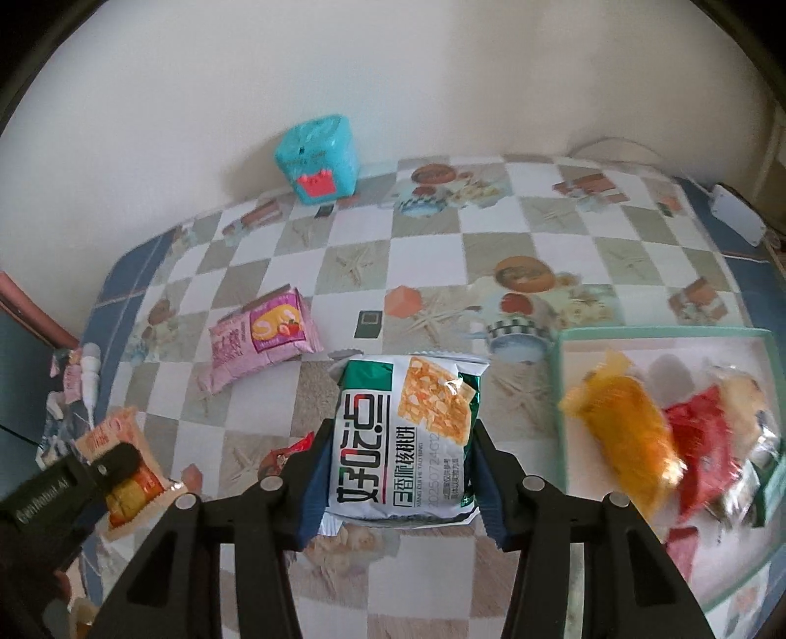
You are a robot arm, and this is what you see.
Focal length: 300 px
**Now find how far the green packet at pixel column 405, row 411 is from the yellow packet at pixel column 612, row 402. Use centimetres. Digits only.**
12.1

**Tell me if the green packet at pixel column 405, row 411 is wider than 2 centimeters. Reply YES or NO.**
YES

**Determine whether the green packet at pixel column 405, row 411 or the yellow packet at pixel column 612, row 402 is closer to the camera.**
green packet

